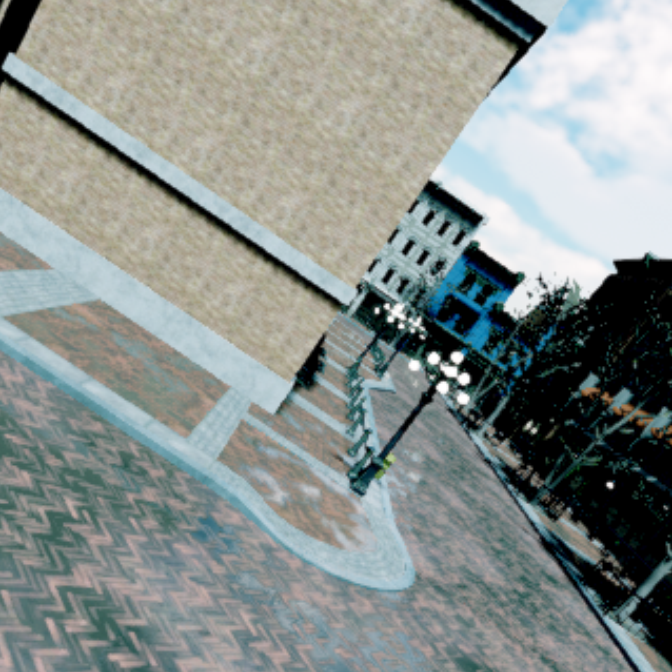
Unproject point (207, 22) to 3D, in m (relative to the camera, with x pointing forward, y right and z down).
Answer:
(15.46, -2.86, -6.59)

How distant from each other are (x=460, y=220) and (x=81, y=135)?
50078 millimetres

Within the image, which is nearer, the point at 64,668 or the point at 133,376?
the point at 64,668

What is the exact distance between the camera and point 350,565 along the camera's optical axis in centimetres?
1100

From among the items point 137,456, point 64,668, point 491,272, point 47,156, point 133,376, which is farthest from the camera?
point 491,272

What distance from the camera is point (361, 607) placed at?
389 inches

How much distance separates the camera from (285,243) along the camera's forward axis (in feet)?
51.9

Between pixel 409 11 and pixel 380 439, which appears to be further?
pixel 380 439

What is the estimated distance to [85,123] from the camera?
15.6 meters

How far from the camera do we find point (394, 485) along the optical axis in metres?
18.0

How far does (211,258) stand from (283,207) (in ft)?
6.55

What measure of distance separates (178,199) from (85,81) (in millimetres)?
3216

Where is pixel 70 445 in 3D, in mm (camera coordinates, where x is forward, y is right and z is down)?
(8776, -3648, 1498)

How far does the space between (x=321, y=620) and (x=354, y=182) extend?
33.0 feet

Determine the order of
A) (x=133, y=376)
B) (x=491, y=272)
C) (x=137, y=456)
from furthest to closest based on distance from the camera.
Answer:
(x=491, y=272) → (x=133, y=376) → (x=137, y=456)

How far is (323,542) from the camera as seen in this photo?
11170 millimetres

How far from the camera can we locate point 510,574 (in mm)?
17224

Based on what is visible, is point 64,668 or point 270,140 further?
point 270,140

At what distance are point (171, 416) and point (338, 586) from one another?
4284mm

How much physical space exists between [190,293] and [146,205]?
2224mm

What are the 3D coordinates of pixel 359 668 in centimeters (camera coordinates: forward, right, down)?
(820, 30, 428)

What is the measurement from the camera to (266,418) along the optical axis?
1564 centimetres

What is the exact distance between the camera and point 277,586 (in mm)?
8816
